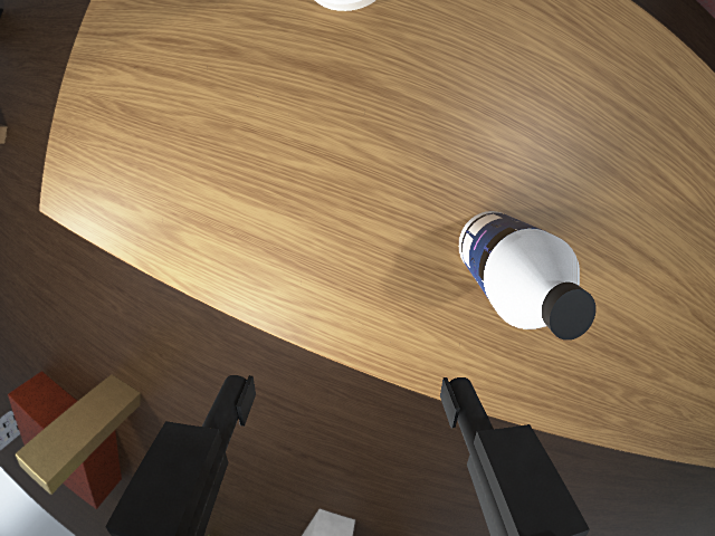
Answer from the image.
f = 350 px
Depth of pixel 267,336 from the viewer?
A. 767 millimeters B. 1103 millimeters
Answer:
B. 1103 millimeters
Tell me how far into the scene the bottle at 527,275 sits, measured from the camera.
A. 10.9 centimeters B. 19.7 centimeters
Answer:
B. 19.7 centimeters
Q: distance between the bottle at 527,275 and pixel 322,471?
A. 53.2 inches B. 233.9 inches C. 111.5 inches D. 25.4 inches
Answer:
A. 53.2 inches
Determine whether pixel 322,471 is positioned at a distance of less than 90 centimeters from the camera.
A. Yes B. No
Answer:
B. No
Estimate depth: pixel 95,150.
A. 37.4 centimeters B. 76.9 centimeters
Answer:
A. 37.4 centimeters
